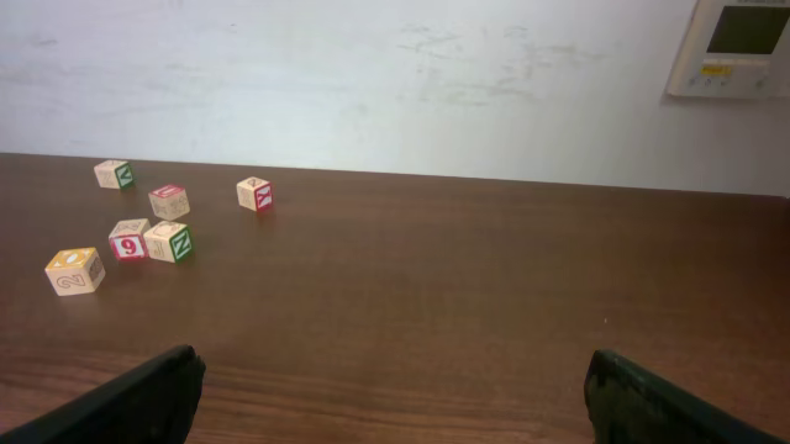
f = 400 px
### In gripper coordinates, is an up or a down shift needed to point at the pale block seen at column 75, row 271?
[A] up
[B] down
[B] down

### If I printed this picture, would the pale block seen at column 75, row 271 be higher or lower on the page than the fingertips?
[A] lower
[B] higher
[B] higher

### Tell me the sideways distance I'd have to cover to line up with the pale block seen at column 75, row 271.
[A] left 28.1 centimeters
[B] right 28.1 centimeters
[A] left 28.1 centimeters

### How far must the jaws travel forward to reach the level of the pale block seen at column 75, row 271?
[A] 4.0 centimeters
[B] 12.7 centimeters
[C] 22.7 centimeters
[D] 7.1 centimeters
[C] 22.7 centimeters

